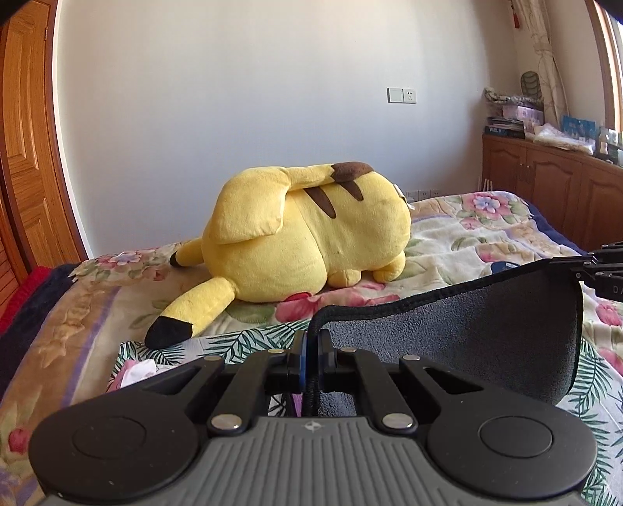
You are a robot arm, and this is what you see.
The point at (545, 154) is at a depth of 0.976m.
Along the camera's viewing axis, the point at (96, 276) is 0.538m out.
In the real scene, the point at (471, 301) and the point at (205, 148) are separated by 1.347m, point to point.
